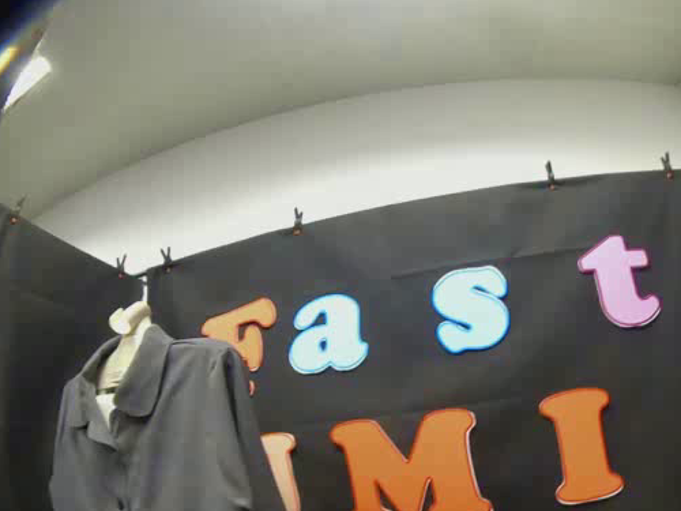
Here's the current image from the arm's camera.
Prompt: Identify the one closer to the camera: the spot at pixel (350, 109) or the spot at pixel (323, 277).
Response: spot at pixel (323, 277)

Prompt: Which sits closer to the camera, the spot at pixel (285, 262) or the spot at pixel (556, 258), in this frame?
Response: spot at pixel (556, 258)

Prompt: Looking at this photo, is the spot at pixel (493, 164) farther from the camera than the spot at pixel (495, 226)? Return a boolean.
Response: True

